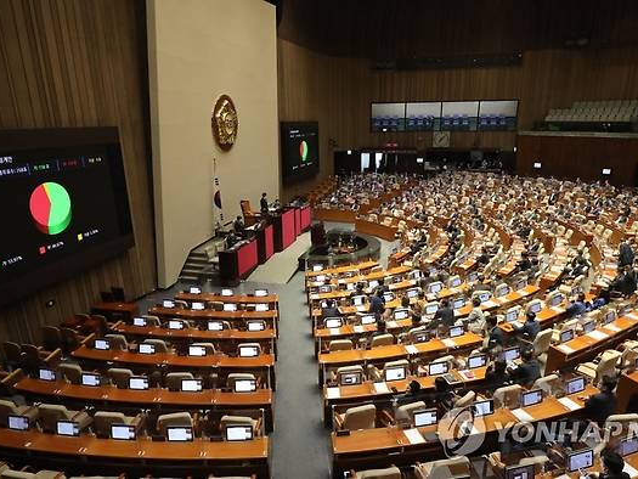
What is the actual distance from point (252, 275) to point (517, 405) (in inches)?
466

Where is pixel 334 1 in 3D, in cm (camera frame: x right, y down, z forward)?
(119, -1783, 3489)

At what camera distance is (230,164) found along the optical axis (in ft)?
66.6

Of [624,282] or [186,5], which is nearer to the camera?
[624,282]

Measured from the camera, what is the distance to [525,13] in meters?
33.5

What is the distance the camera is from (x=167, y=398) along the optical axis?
26.5ft

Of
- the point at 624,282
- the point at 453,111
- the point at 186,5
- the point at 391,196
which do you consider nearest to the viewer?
the point at 624,282

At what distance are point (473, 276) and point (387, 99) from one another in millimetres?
26697

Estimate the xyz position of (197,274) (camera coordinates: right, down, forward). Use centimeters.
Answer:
(-443, 126, 1707)

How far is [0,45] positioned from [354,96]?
2964cm

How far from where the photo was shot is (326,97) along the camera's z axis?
34.5 m

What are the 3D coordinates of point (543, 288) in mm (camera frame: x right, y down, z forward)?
(6410, 1403, 13117)

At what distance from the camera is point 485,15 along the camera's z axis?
34.3 meters

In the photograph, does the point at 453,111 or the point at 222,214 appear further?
the point at 453,111

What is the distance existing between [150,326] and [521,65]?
33.3 meters

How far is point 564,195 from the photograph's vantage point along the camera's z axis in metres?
25.7

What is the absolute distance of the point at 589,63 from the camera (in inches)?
1275

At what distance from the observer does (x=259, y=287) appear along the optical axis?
16.5 m

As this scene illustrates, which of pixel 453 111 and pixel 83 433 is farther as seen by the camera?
pixel 453 111

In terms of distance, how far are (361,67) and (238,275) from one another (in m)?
26.3

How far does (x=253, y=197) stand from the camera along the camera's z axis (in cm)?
2278

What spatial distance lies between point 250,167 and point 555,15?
26.0 meters

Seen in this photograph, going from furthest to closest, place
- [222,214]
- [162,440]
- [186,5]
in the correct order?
[222,214], [186,5], [162,440]
